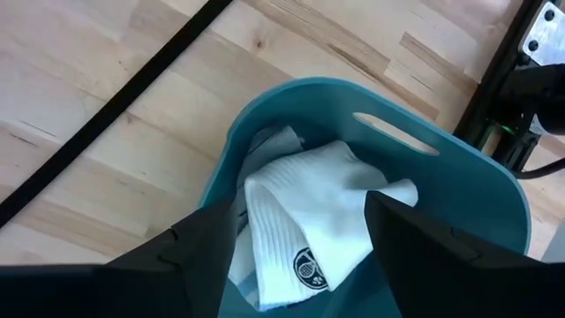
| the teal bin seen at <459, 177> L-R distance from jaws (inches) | 4.2 to the right |
